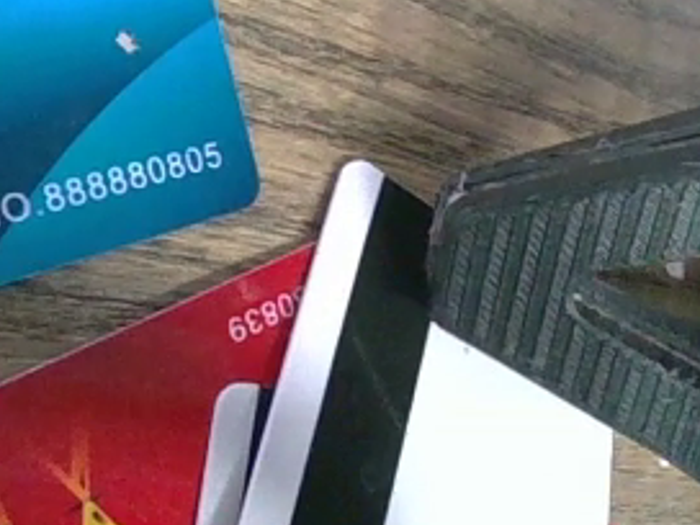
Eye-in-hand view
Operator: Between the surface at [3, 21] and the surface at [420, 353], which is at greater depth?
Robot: surface at [420, 353]
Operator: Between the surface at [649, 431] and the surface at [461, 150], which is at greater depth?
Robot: surface at [461, 150]
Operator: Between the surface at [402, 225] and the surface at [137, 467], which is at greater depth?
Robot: surface at [402, 225]
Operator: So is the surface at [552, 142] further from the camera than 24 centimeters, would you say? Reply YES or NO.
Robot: NO
